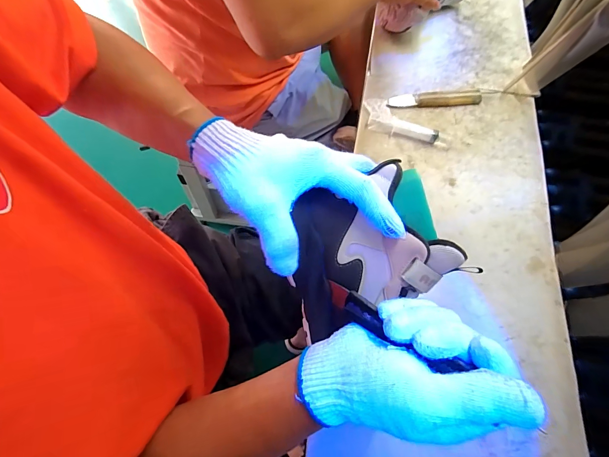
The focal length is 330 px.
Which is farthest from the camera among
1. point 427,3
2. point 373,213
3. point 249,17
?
point 427,3

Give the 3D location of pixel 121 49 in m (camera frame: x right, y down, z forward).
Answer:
(-0.173, -0.169, 0.314)

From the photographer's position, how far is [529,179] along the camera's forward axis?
0.520 m

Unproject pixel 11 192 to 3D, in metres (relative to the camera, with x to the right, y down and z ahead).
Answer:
(-0.184, -0.022, 0.208)

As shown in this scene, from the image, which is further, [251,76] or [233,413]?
[251,76]

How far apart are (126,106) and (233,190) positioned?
15.5cm

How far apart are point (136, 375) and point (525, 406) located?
277 millimetres

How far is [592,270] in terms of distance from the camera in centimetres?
41.5

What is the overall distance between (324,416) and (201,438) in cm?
11.1

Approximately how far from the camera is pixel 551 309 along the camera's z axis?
43.2 centimetres

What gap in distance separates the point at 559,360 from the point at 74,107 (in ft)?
2.007

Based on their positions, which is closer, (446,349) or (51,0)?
(446,349)

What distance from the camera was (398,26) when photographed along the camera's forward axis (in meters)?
0.628

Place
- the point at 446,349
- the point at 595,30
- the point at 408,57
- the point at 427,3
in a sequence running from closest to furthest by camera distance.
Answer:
the point at 446,349, the point at 595,30, the point at 427,3, the point at 408,57

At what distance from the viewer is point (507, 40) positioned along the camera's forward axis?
0.670 m

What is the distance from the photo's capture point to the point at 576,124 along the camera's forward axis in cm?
63.7

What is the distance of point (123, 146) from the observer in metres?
0.884

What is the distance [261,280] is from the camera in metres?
0.558

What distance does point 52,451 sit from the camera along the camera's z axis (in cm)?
20.4

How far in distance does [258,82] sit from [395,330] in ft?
1.977

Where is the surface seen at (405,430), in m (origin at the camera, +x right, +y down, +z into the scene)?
(0.066, 0.132, 0.219)

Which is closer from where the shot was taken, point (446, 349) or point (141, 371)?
point (446, 349)

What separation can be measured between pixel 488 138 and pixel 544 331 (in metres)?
0.310
